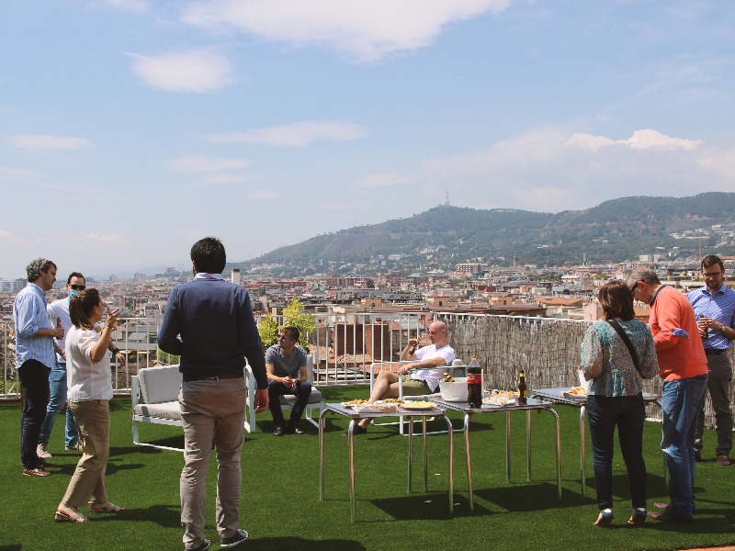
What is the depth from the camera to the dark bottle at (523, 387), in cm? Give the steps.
Edges: (522, 370), (522, 404)
True size parallel to the image plane ≈ 22.4 cm
Size in pixels = 404 − 370 = 34 px
Focal length ≈ 790 px
Distance from the camera = focal length × true size / size in pixels = 790 × 22.4 / 34 = 520.5 cm
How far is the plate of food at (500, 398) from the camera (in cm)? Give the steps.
Edges: (482, 398), (517, 401)
True size parallel to the image plane ≈ 22.7 cm
Size in pixels = √((517 − 482)² + (401 − 398)²) = 35 px
Distance from the camera = focal length × true size / size in pixels = 790 × 22.7 / 35 = 512.4 cm
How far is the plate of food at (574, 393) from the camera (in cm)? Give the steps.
Edges: (561, 392), (586, 392)
True size parallel to the image plane ≈ 17.0 cm
Size in pixels = 586 − 561 = 25 px
Distance from the camera = focal length × true size / size in pixels = 790 × 17.0 / 25 = 537.2 cm
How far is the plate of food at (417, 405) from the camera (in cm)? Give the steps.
Edges: (400, 405), (435, 405)
True size parallel to the image plane ≈ 22.0 cm
Size in pixels = 435 − 400 = 35 px
Distance from the camera = focal length × true size / size in pixels = 790 × 22.0 / 35 = 496.6 cm
